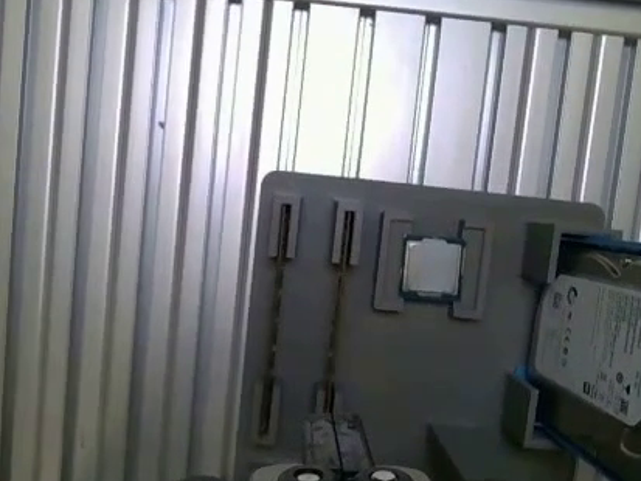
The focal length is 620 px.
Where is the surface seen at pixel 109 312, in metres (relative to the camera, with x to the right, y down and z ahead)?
(-0.131, 0.045, 0.370)

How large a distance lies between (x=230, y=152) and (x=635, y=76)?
0.807ft

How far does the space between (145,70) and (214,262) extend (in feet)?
0.400

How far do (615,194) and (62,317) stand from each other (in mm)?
346

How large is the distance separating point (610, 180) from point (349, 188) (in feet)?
0.525

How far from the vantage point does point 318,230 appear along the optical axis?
362 mm

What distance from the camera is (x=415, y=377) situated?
37.2 centimetres

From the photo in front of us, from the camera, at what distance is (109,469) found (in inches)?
14.75

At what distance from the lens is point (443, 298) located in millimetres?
362

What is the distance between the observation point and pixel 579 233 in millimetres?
334

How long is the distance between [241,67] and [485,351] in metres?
0.224

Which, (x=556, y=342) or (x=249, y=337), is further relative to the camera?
(x=249, y=337)

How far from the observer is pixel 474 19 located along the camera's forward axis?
372mm

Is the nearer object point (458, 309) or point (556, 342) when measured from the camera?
point (556, 342)

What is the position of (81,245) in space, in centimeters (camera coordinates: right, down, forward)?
(-14.6, 0.3, 36.7)

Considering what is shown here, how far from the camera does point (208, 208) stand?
0.369 meters

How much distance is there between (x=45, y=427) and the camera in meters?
0.371

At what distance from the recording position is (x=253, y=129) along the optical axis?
0.368 meters

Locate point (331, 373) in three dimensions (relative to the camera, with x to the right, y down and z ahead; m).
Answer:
(0.006, 0.079, 0.364)

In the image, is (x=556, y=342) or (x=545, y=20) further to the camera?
(x=545, y=20)
